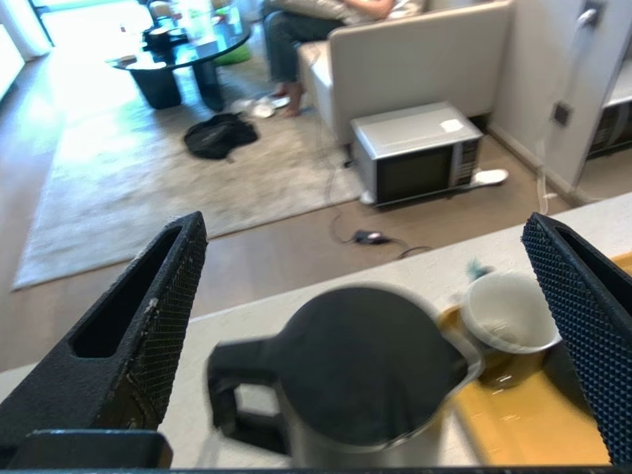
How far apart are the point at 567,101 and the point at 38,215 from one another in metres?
2.502

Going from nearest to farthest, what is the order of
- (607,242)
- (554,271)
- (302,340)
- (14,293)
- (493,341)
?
(554,271)
(302,340)
(493,341)
(607,242)
(14,293)

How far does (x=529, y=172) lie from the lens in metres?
2.049

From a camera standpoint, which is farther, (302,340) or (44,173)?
(44,173)

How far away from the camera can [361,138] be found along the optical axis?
190.8cm

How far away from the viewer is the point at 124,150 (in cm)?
255.1

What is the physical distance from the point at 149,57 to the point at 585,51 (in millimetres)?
2224

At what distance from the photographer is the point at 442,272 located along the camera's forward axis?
1.823 ft

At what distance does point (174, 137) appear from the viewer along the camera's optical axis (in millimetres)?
2608

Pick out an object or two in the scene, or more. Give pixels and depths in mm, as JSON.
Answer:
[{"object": "sofa", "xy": [414, 60], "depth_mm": 1898}]

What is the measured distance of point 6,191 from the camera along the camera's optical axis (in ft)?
7.659

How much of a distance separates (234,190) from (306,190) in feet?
1.225

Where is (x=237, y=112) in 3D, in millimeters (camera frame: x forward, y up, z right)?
(2718, 793, -493)

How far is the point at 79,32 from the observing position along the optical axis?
4259mm

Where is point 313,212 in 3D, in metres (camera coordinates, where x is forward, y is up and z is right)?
(2.016, 0.118, -0.010)

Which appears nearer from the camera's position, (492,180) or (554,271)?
(554,271)

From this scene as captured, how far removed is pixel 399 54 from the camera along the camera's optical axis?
1.860 meters

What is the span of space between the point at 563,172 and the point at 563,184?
2.11 inches
